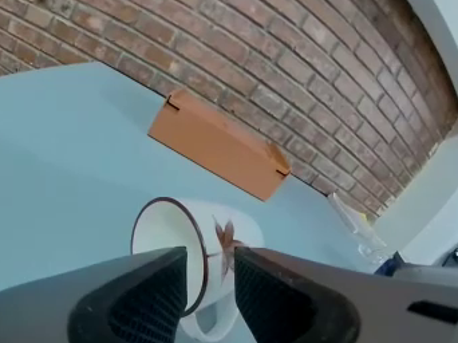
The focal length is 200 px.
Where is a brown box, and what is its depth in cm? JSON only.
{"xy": [186, 123], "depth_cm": 30.6}
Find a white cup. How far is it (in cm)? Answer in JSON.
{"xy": [208, 229], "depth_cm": 11.1}
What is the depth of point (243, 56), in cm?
48.7
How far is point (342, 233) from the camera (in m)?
0.459
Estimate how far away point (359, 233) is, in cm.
51.9
